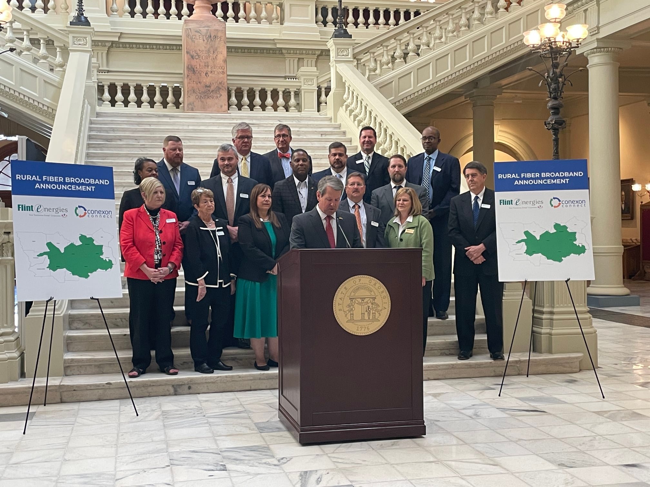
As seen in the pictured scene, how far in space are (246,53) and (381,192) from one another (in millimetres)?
10443

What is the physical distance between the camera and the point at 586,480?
3738 millimetres

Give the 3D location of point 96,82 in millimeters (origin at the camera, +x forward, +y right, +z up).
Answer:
(11773, -3692, 2599)

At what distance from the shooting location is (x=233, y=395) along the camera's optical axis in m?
5.77

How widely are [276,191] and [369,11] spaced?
11.7 m

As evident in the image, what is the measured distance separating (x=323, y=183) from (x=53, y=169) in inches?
77.8

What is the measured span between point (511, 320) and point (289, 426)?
9.14ft

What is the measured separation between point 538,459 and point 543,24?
8.14 metres

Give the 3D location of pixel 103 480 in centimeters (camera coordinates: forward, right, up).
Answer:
(382, -116, -124)

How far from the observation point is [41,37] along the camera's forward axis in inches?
512

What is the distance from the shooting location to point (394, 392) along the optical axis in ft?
14.7

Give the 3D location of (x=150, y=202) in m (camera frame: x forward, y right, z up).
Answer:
(5.70, -1.37, 0.32)

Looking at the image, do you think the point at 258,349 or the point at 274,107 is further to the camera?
the point at 274,107

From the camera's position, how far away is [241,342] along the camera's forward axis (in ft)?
21.0

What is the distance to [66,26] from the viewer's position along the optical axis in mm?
14406

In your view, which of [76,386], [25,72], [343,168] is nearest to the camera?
[76,386]

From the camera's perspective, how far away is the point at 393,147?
948cm

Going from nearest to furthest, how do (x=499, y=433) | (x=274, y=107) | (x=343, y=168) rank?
(x=499, y=433)
(x=343, y=168)
(x=274, y=107)

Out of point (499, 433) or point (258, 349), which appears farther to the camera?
point (258, 349)

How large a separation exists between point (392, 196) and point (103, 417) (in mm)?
3075

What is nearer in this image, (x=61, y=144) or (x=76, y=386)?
(x=76, y=386)

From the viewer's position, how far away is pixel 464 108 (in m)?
19.0

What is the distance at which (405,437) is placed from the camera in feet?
14.8
